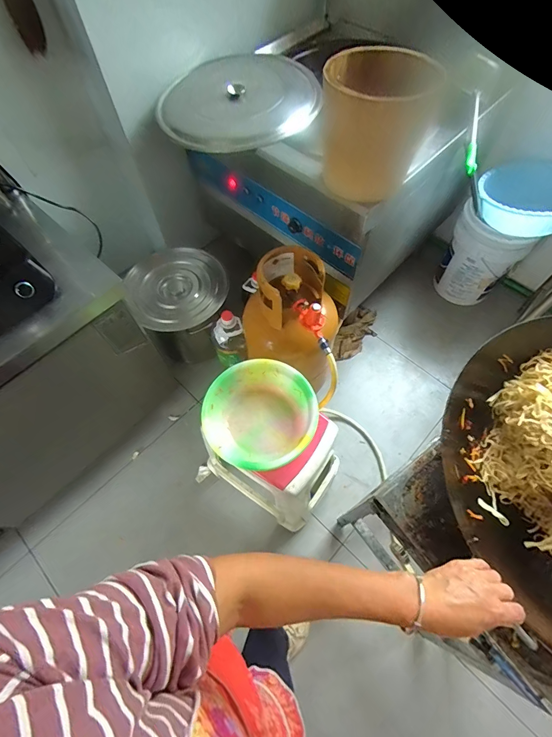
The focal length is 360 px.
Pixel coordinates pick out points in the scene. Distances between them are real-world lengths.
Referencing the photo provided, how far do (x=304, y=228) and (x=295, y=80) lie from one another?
0.514 metres

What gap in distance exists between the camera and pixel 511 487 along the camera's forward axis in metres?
0.678

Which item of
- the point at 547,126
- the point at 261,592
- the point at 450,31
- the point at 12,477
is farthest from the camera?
the point at 450,31

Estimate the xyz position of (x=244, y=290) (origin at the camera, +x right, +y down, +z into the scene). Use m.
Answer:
(-0.130, -0.323, 1.465)

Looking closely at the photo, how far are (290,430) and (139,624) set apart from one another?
0.734 meters

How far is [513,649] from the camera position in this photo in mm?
625

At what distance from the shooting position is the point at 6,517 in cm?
110.5

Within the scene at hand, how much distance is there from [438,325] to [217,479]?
49.49 inches

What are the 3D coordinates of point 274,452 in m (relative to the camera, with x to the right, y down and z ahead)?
(-0.005, 0.227, 0.966)

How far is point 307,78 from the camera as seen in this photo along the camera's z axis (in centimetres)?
128.0

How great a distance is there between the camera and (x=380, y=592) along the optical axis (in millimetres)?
395

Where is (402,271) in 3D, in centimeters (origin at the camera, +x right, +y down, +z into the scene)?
(64.9, -49.8, 181.8)

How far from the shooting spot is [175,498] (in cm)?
134.3

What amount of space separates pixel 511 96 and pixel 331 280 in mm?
939

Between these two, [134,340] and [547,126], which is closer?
[134,340]

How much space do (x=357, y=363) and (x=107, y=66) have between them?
4.485ft

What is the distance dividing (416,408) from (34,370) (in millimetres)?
1378

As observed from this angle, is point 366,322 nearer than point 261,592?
No

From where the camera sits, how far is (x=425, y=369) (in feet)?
5.341

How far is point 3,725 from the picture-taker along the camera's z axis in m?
0.177

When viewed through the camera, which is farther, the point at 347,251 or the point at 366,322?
the point at 366,322

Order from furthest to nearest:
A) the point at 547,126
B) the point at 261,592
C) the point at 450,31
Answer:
the point at 450,31 → the point at 547,126 → the point at 261,592

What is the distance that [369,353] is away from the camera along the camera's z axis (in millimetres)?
1652
